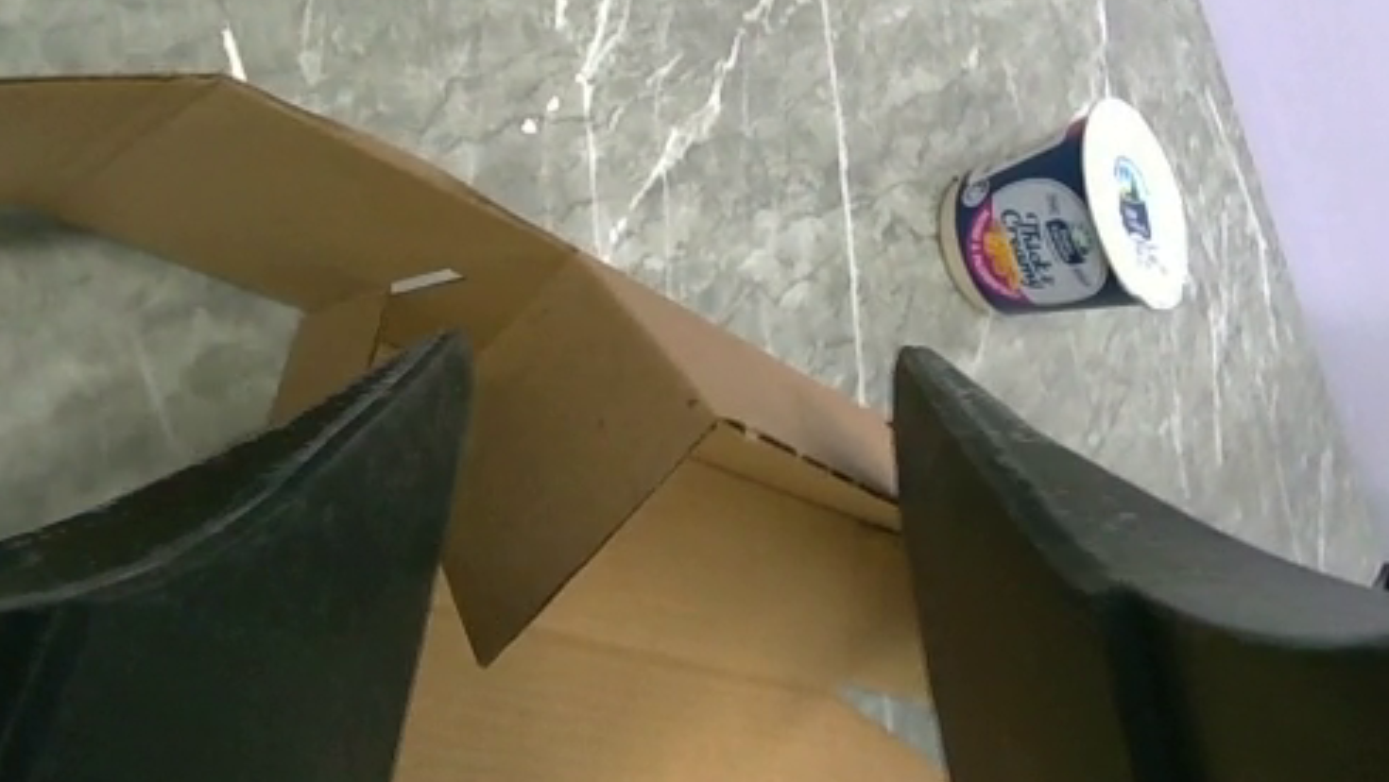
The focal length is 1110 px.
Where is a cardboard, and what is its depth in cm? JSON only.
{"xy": [676, 565], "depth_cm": 27.8}
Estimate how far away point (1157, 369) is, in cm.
50.2
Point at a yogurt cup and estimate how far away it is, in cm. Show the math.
Location: (1067, 228)
Edges: (941, 208), (1180, 202)
Span in the image = √((1180 − 941)² + (208 − 202)²) = 239 px
Physical span ≈ 8.4 cm
Distance from the camera = focal length × physical span ÷ span in the image = 1110 × 8.4 ÷ 239 = 39.0 cm
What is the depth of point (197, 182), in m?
0.18
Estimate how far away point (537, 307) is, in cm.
19.0
